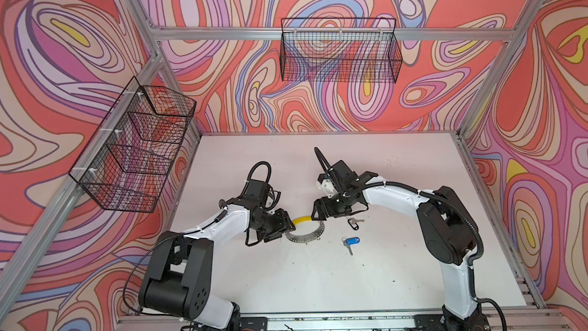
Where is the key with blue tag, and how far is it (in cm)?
(355, 240), 91.9 cm
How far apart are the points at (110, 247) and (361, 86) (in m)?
0.980
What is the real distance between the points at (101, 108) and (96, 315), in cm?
52.1
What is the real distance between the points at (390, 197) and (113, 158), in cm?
70.4
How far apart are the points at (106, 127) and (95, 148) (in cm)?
6.9
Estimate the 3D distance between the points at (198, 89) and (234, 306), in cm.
81.9
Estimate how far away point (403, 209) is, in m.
0.612
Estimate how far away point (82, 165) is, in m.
0.642
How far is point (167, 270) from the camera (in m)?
0.477
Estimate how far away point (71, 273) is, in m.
0.623
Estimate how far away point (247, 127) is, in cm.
125.1
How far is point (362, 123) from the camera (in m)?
1.259
